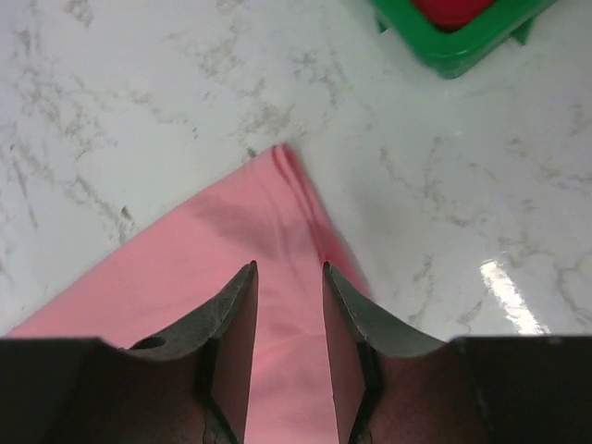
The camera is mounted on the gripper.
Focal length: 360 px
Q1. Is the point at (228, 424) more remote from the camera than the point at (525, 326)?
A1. no

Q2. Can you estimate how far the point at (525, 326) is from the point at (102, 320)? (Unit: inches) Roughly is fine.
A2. about 12 inches

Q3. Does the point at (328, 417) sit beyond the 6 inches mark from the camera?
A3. yes

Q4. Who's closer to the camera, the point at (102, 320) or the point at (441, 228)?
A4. the point at (441, 228)

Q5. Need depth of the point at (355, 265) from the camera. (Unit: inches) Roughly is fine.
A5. about 9 inches

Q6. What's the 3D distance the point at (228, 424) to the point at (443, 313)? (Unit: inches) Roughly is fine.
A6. about 6 inches

